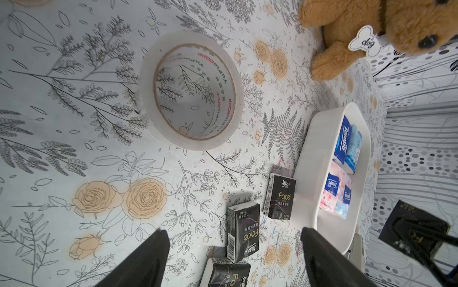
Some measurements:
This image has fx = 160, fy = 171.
**fingertips to the white storage box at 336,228, forward component along the tool axis only?**
Roughly 16.1 cm.

**What is the up/down distance the TCP must travel in the tool frame to align with the tape roll?**
The tape roll is 5.8 cm up.

**to point at the brown plush dog how must the gripper move in left right and up down**
That's 23.2 cm to the right and 12.2 cm up.

**Figure out the distance from the fingertips to the tissue packet at 346,129.**
About 28.7 cm from the tissue packet at 346,129.

**Which side of the fingers is the tape roll on, and how far over?**
About 4.6 cm to the left, I think.

**can u tell if the white storage box is left or right of gripper**
Right!

